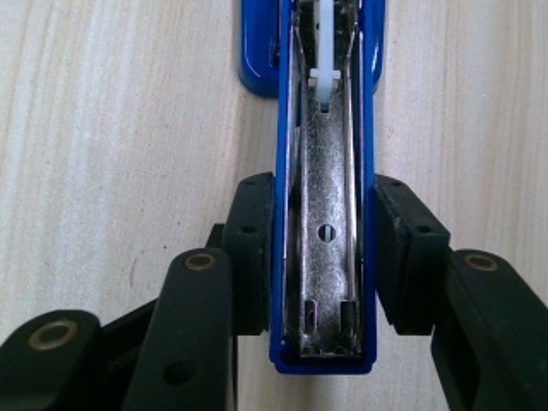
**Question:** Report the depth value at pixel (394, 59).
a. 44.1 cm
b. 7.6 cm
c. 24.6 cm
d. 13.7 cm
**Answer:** d.

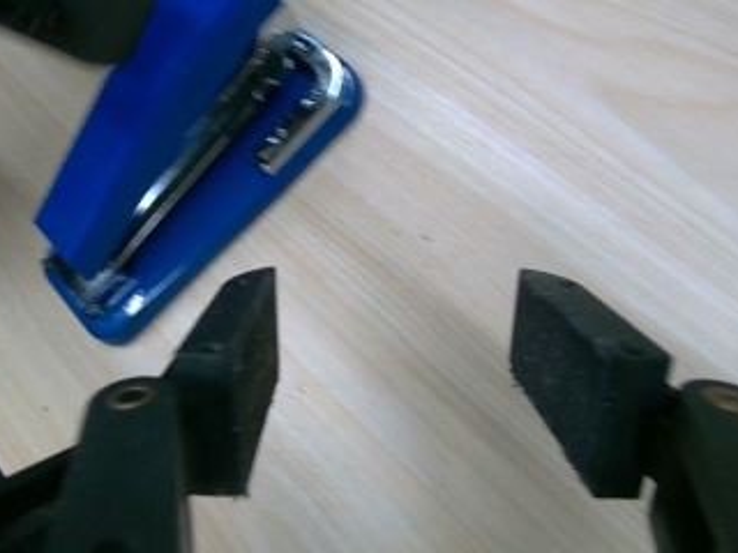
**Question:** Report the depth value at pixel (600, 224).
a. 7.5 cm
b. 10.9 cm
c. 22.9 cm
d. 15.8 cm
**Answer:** d.

